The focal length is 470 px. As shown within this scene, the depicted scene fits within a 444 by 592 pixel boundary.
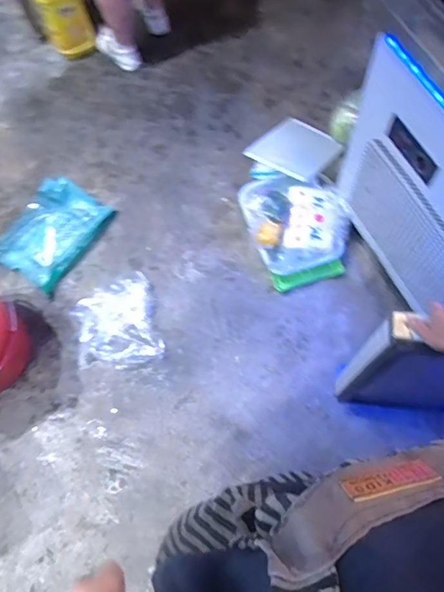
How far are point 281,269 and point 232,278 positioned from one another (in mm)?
167

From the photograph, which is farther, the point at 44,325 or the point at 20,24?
the point at 20,24

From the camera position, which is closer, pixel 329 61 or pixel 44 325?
pixel 44 325

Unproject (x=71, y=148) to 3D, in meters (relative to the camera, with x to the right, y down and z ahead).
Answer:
(-0.475, -0.464, 1.522)

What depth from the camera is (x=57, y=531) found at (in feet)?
3.905

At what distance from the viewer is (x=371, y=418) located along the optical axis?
4.039 ft

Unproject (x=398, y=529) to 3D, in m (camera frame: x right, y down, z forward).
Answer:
(0.081, 0.107, 0.208)

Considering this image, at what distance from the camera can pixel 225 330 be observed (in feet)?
4.387

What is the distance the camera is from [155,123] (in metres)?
1.537

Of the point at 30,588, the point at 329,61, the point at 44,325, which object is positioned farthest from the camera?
the point at 329,61

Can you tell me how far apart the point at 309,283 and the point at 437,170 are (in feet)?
1.771

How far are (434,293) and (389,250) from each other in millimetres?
162

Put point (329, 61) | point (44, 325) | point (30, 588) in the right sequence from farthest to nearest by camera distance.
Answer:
point (329, 61) > point (44, 325) > point (30, 588)

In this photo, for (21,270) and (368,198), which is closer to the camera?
(368,198)

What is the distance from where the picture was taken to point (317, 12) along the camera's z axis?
5.006ft

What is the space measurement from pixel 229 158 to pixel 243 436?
0.852 meters

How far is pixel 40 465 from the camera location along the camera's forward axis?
48.72 inches

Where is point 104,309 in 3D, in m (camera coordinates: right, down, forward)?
(-0.330, 0.038, 1.333)

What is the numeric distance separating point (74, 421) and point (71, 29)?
115.6 cm

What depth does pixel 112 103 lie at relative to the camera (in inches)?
60.64

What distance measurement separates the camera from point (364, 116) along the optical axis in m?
1.054

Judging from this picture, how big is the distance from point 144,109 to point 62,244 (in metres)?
0.527

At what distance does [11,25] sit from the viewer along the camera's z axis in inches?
65.37
